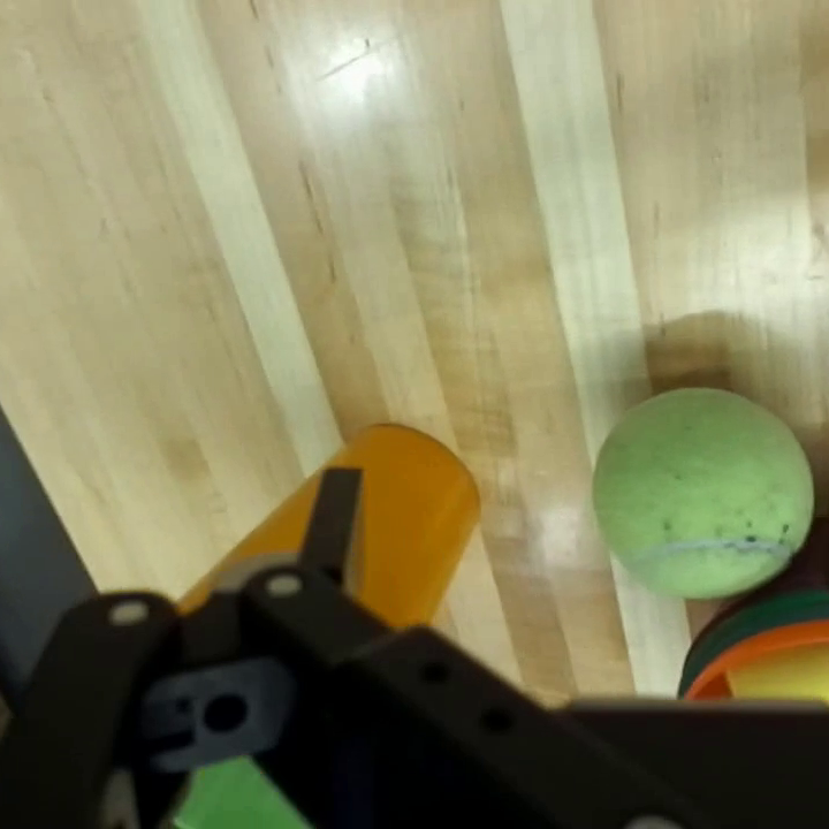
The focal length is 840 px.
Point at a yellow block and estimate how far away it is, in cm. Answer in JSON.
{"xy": [815, 671], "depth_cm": 24.7}
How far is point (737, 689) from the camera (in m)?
0.259
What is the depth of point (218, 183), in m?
0.312
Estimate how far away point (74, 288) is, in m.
0.370
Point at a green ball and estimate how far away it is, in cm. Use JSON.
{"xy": [702, 476], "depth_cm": 23.7}
